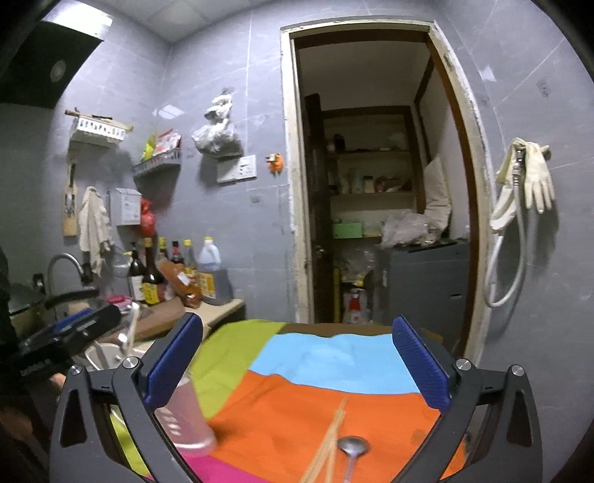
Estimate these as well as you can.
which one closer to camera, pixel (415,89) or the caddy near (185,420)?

The caddy near (185,420)

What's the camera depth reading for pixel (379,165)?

188cm

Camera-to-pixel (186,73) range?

86cm

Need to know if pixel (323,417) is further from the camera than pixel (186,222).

Nope

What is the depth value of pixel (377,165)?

189cm

